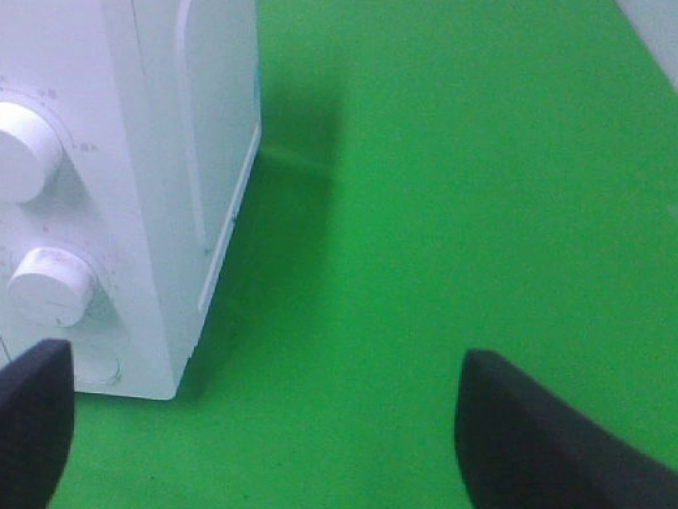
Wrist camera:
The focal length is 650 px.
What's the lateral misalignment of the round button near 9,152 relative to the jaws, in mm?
98 mm left.
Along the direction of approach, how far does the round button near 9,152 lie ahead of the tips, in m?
Around 0.144 m.
